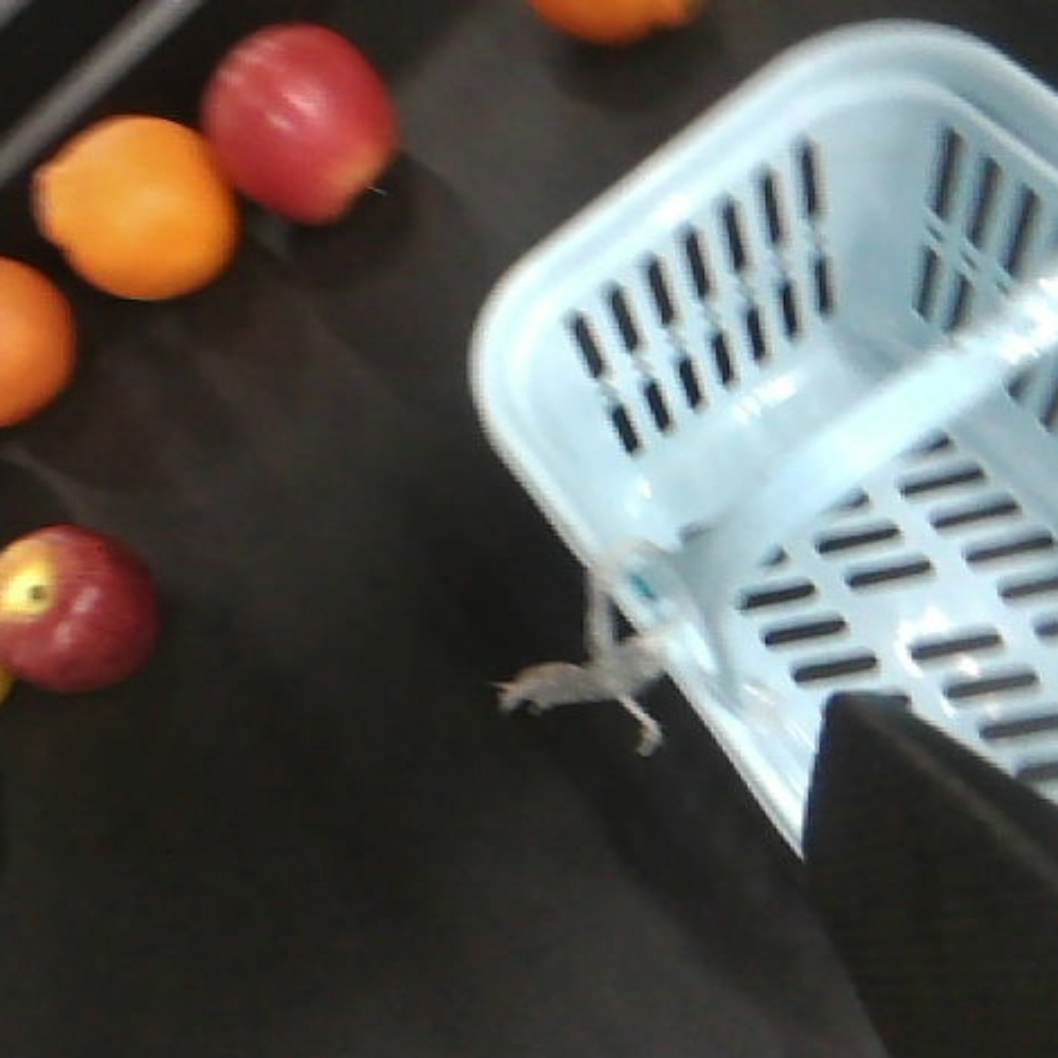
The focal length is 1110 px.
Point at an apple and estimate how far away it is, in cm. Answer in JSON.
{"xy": [298, 113], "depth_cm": 52.8}
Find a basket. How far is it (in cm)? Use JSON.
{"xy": [820, 388], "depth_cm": 46.1}
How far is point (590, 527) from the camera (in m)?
0.334
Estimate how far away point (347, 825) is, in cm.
47.5
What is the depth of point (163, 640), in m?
0.541
